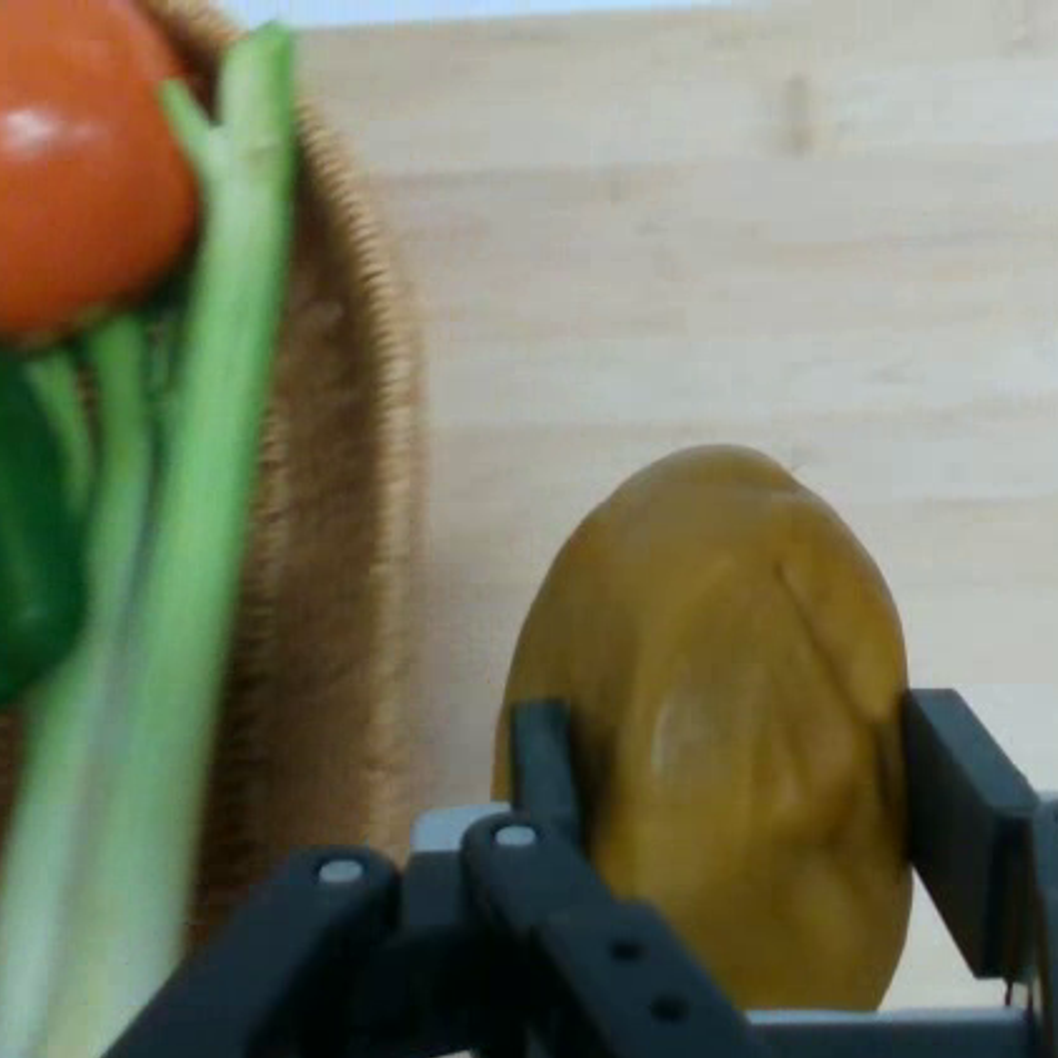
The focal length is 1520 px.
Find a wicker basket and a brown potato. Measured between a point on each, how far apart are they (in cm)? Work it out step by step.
Wicker basket: at (327, 503), depth: about 38.7 cm
Brown potato: at (730, 717), depth: about 17.8 cm
Gap in the image plane: about 8.0 cm
Depth gap = 38.7 - 17.8 = 20.9 cm
Straight-line distance = sqrt(gap in the image plane^2 + depth gap^2) = sqrt(8.0^2 + 20.9^2) = 22.4 cm
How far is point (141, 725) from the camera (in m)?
0.352
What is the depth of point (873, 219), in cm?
40.4
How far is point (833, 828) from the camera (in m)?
0.179
